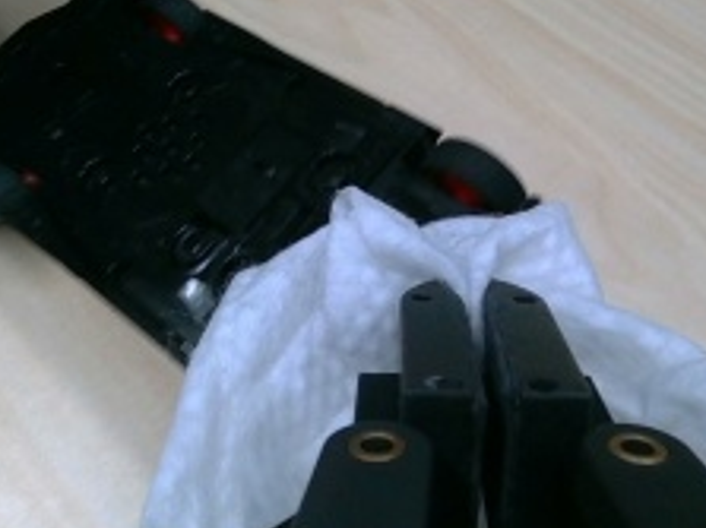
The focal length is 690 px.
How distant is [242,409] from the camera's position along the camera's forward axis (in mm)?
95

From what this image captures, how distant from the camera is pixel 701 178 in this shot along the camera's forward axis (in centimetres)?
18.0

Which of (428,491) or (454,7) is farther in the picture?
(454,7)

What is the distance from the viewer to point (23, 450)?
14.6 cm

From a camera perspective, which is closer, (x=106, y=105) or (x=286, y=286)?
(x=286, y=286)

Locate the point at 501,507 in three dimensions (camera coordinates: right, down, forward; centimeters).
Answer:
(1.6, 2.5, 7.0)

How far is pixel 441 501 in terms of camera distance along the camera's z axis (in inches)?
2.78

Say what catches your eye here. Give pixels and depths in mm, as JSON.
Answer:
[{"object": "white wipe", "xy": [283, 365], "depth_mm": 97}, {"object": "upturned toy car", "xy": [169, 143], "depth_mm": 150}]

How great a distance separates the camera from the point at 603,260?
0.545ft

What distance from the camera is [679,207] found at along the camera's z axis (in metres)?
0.175

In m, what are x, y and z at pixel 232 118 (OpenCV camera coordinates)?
(-0.025, -0.031, 0.151)

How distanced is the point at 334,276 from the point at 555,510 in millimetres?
41

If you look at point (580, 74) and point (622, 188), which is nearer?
point (622, 188)

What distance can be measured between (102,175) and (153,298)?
3.2cm

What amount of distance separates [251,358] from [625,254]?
108mm

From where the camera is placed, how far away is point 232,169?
0.144 meters

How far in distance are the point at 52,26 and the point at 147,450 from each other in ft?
0.338

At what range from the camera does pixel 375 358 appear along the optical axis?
0.301 feet
